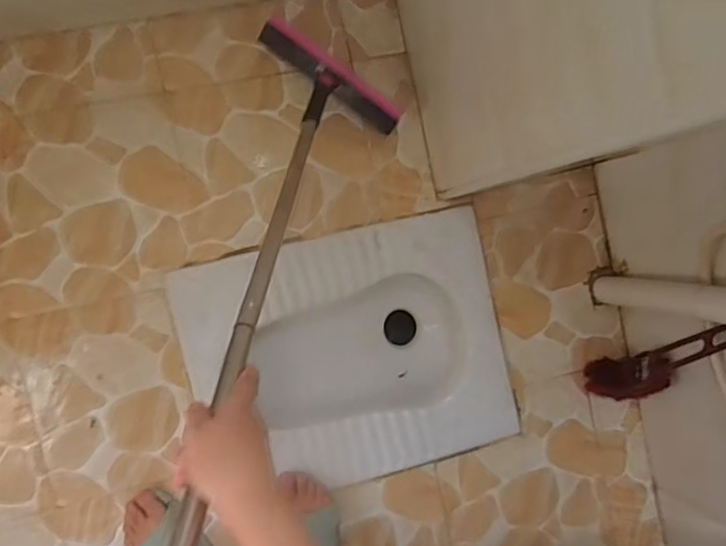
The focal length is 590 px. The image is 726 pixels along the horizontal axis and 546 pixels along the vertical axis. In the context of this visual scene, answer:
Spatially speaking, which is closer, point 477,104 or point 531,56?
point 531,56

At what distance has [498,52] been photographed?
0.662m

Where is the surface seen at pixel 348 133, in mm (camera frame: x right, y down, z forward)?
(-23, -226, 957)

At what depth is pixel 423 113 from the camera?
972mm

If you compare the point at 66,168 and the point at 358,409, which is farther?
the point at 358,409

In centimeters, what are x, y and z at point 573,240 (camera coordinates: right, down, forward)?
(36.4, -5.6, 102.1)

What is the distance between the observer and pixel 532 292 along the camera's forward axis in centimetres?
101.0

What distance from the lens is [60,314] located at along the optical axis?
35.48 inches

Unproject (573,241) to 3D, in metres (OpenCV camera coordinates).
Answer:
(0.366, -0.055, 1.022)

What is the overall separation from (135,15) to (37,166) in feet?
0.907

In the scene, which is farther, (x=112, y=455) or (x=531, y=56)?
(x=112, y=455)

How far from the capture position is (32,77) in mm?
894

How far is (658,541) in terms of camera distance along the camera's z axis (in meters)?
1.053

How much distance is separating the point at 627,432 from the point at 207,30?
3.218ft

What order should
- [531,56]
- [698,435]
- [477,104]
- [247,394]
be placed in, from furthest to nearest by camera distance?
[698,435]
[477,104]
[531,56]
[247,394]

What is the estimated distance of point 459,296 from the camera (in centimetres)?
100.4

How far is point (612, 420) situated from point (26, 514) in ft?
3.203

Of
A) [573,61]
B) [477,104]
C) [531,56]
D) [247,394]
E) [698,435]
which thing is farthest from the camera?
[698,435]

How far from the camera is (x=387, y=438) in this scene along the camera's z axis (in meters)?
0.993

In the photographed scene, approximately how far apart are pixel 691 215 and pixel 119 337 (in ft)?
2.904

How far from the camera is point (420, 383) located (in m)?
1.115

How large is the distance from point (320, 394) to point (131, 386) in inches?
13.45

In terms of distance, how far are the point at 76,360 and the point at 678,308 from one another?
3.069 ft
